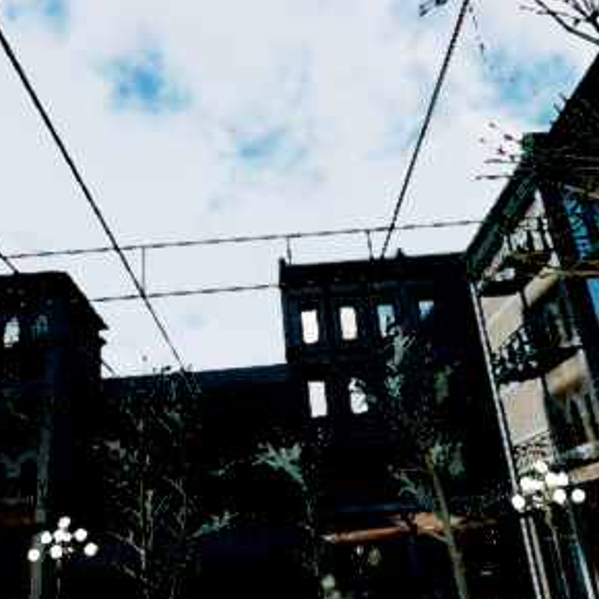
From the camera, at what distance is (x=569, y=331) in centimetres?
1765

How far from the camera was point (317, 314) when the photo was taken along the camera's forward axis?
27760 millimetres

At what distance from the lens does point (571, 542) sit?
1916cm

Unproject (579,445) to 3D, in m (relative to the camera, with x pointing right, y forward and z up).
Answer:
(7.32, 17.62, -3.72)

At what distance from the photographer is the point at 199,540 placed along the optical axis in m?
23.4

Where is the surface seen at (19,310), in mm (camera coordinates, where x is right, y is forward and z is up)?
(-10052, 23871, -301)

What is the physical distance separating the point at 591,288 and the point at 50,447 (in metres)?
17.3

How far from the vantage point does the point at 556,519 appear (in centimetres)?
1362

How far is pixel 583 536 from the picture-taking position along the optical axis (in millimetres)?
17900

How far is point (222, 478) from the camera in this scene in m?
24.5

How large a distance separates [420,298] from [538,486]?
14398mm

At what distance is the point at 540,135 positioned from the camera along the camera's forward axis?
1601 centimetres

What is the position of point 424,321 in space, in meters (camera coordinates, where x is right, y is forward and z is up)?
(5.23, 27.81, -0.78)

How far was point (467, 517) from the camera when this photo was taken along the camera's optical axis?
61.1 feet

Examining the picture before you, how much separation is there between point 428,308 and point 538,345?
861cm
